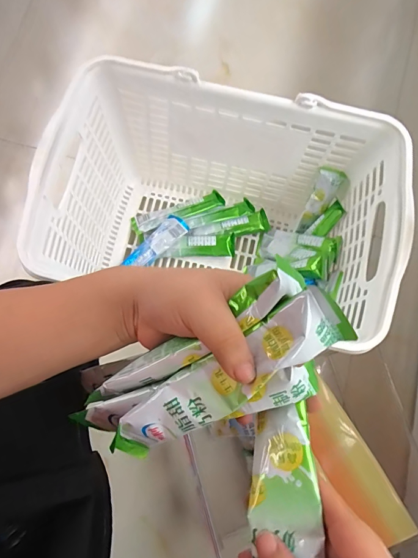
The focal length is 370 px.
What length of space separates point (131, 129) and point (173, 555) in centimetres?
66.0

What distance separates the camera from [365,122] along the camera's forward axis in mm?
495

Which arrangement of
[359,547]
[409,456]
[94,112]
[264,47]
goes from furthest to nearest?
[264,47]
[409,456]
[94,112]
[359,547]

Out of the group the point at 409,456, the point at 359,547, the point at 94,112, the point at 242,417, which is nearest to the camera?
the point at 359,547

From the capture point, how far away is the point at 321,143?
538 mm

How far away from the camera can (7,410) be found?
301 mm

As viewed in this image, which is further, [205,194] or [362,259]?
[205,194]

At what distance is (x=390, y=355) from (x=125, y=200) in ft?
1.80

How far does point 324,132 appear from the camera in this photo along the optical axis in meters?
0.52

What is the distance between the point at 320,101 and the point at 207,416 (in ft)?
1.40

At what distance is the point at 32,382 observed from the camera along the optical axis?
0.27 meters

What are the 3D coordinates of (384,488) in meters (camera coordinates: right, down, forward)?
(0.219, 0.265, 0.461)

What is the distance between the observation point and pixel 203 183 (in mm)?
662

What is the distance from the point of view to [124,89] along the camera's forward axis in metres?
0.51

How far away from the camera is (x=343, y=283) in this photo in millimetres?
528

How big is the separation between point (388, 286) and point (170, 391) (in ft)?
1.04

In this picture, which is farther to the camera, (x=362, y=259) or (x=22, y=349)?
(x=362, y=259)

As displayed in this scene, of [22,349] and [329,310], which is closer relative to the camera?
[329,310]

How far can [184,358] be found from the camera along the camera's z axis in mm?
222

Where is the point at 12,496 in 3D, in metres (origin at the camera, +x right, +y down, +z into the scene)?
(-0.179, 0.198, 0.313)

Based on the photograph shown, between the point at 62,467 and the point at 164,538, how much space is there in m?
0.32

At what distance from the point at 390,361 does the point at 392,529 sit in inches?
11.64

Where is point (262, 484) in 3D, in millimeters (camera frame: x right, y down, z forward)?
(30, 118, 204)
